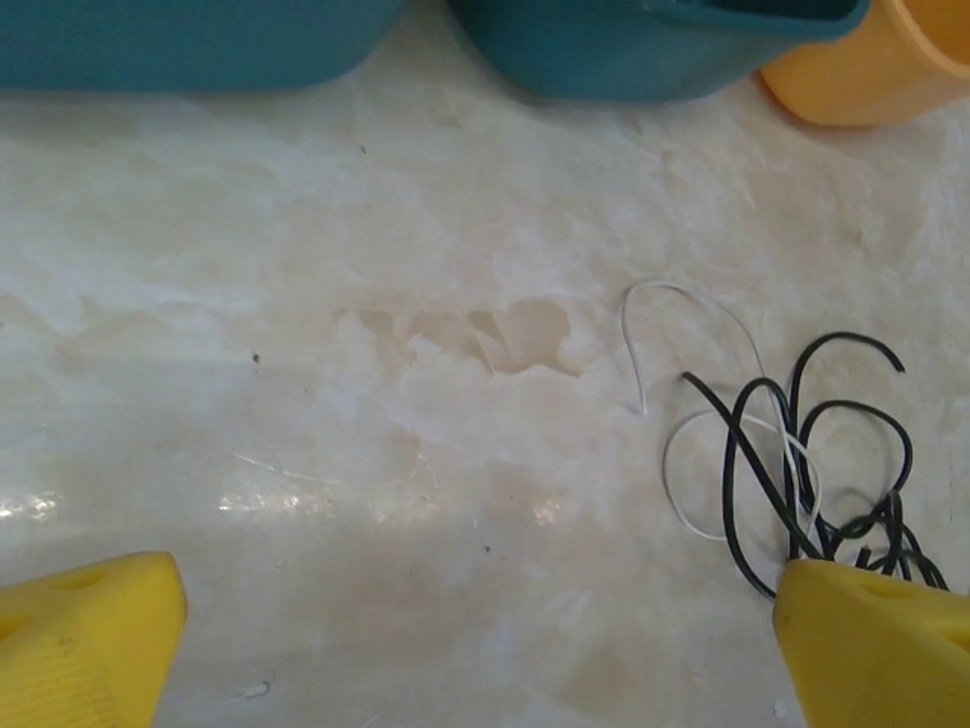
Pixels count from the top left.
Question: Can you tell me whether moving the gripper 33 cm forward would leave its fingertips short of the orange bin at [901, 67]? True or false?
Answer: false

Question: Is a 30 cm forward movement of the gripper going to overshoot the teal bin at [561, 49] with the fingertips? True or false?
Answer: true

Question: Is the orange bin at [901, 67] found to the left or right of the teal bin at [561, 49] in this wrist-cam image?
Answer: right

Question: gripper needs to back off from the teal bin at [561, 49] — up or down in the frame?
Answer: down

